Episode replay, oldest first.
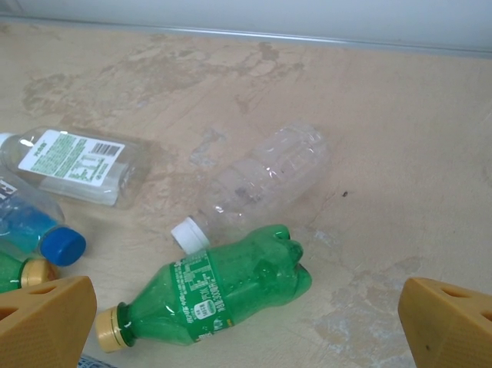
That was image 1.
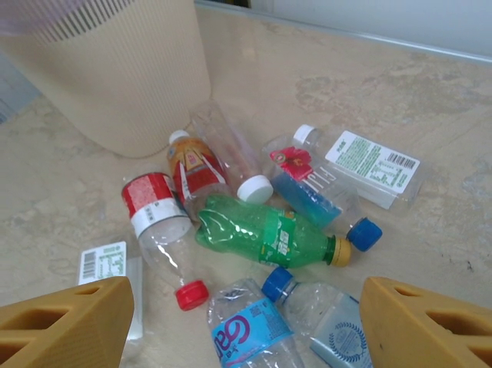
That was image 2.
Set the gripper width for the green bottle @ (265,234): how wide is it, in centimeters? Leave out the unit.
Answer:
5.5
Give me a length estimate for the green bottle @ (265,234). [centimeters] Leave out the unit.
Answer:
14.9
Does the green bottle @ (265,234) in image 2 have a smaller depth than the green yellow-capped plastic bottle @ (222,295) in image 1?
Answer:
no
